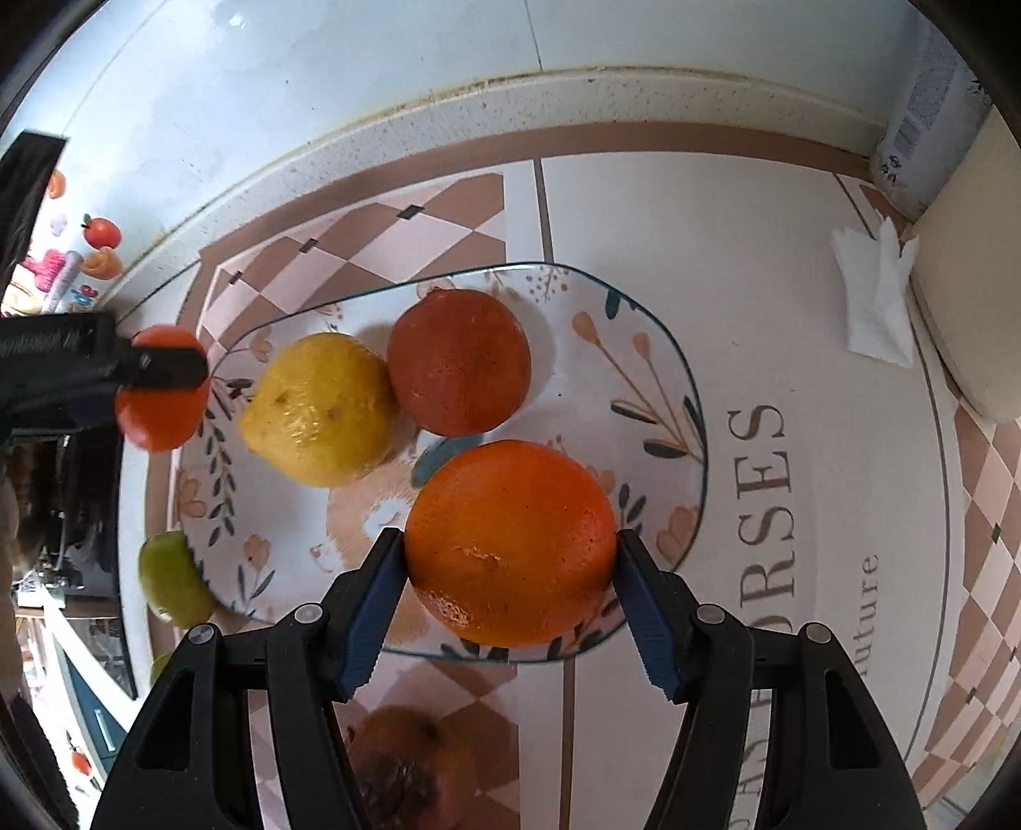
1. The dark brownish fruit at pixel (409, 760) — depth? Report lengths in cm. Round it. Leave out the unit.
10
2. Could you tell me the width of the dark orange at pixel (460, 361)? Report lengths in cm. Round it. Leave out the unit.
5
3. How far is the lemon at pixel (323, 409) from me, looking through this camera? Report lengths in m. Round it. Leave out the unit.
0.13
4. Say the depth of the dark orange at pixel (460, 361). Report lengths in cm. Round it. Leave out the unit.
12
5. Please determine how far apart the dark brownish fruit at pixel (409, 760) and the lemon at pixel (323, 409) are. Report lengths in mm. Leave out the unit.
134
